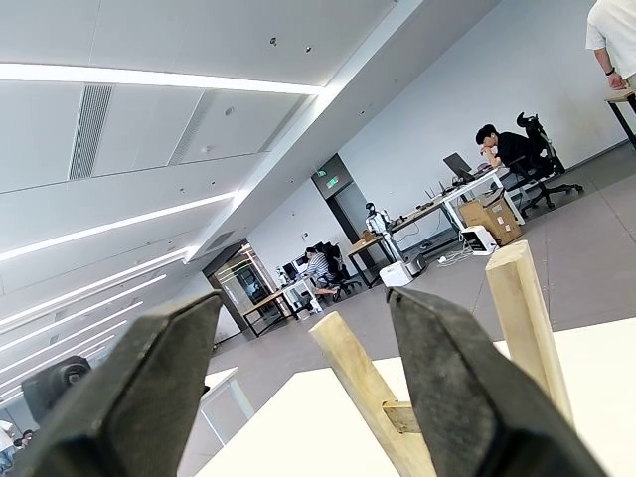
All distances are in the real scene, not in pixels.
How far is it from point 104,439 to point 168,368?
0.058 feet

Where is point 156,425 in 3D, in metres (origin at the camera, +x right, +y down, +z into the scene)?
(-0.033, 0.034, 0.064)

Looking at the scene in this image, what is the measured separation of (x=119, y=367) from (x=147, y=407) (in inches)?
0.40

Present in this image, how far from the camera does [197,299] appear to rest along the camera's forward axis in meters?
0.086

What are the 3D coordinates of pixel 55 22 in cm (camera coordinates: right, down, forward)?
(-127.2, -120.5, 145.7)

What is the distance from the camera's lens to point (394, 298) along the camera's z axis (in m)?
0.098

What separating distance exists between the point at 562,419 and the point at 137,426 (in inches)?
3.07

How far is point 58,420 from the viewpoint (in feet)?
0.172

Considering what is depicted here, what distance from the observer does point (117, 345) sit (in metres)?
0.067

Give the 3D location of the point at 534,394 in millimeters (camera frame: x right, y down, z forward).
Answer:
(41, 24, 56)

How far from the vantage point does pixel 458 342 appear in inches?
2.49

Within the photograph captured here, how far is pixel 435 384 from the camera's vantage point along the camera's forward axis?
0.071 m

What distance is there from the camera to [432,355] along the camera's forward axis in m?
0.072

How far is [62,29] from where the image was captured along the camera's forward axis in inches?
59.22

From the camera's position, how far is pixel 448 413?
0.066 meters
